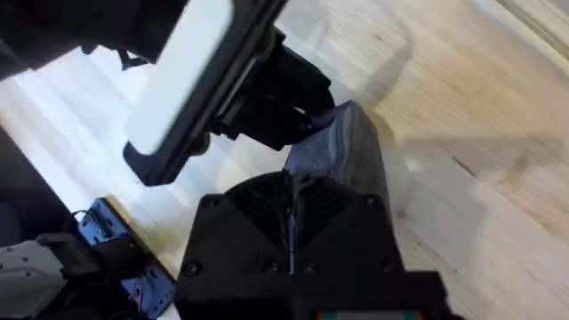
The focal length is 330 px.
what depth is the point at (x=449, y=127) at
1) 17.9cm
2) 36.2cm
2
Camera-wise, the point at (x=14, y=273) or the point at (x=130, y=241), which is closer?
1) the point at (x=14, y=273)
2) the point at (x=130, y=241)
1
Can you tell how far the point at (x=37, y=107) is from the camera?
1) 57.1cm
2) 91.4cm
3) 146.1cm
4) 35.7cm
1
